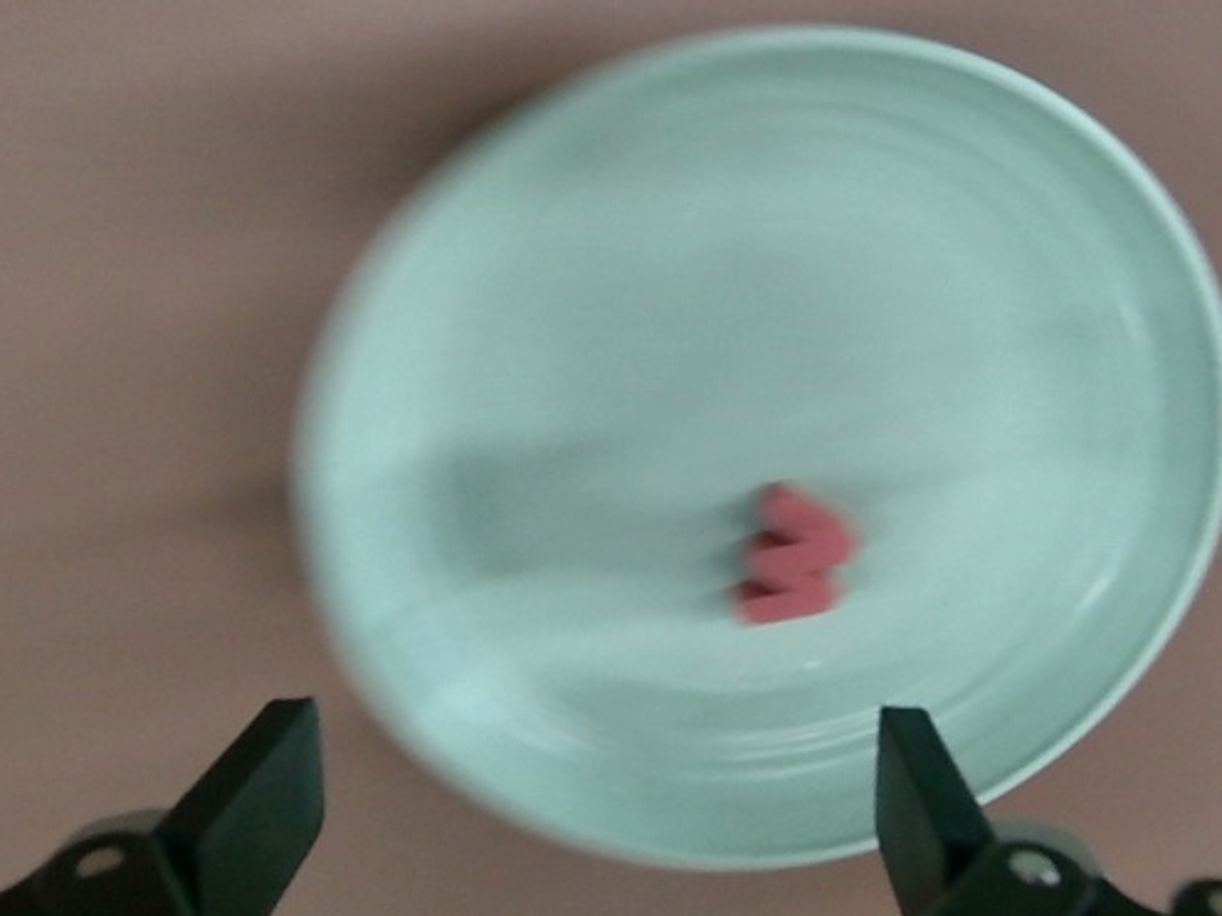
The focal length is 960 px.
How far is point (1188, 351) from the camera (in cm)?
20.2
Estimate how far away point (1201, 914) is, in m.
0.096
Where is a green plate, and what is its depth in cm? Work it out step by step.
Pixel: (1159, 253)
Edge pixels: (329, 620), (1210, 271)
Span in pixels = √((1210 − 329)² + (620 − 271)²) = 948 px
Actual span ≈ 19.6 cm
Distance = focal length × actual span / span in pixels = 960 × 19.6 / 948 = 19.8 cm
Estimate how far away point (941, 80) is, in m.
0.178
